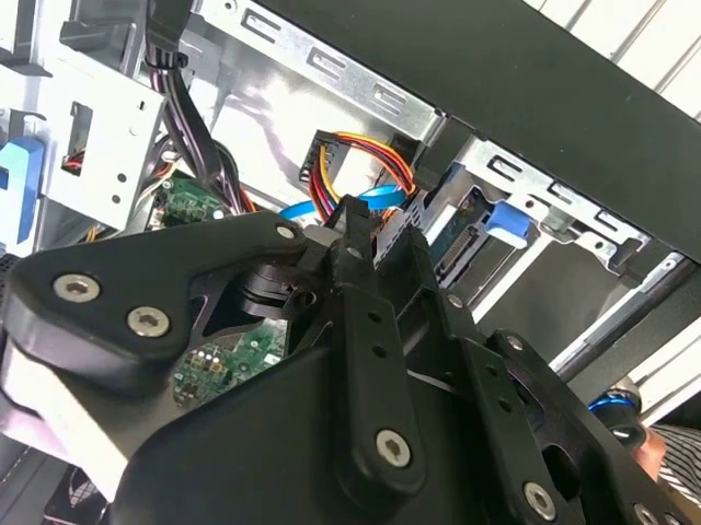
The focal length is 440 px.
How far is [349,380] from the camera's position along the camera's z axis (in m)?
0.072

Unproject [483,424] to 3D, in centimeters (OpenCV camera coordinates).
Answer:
(2.4, 2.9, 7.7)

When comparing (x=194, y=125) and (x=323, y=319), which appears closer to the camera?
(x=323, y=319)

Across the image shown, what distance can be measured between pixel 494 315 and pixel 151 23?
0.254 m

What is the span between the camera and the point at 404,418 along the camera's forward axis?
0.226 feet

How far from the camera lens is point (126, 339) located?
2.50 inches

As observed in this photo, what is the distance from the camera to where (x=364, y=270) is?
11.2 cm

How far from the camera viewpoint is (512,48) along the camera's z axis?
0.409 feet

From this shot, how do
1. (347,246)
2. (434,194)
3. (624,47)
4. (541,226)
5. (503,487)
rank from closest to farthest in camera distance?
(503,487) < (347,246) < (541,226) < (434,194) < (624,47)

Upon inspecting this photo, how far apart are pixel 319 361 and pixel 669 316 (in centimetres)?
16.0

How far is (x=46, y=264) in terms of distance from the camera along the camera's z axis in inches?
2.69

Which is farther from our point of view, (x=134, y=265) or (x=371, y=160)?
(x=371, y=160)

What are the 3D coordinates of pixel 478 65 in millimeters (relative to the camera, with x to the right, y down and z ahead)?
(38, -58, 128)

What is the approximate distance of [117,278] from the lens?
72mm

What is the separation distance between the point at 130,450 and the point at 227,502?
0.67 inches

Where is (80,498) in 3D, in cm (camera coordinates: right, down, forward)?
(-20.5, 18.2, 32.8)

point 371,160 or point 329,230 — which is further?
point 371,160

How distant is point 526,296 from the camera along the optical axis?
0.866 ft

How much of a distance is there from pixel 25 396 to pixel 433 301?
0.091m

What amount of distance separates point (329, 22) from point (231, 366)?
0.355m

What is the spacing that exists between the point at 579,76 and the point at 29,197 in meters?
0.197

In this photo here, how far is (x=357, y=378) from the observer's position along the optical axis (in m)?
0.072

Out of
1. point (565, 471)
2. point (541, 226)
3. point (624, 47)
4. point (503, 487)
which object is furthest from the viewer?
point (624, 47)
